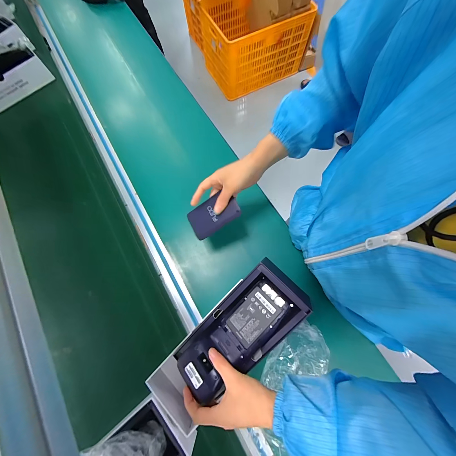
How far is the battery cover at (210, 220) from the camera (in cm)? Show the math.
Opposite edges: (192, 229), (235, 199)
Real size: about 11.1 cm
Apparent size = sqrt((235 - 192)^2 + (229 - 199)^2) = 52 px
Focal length: about 210 px
Depth = focal length * real size / apparent size = 210 * 11.1 / 52 = 44.8 cm
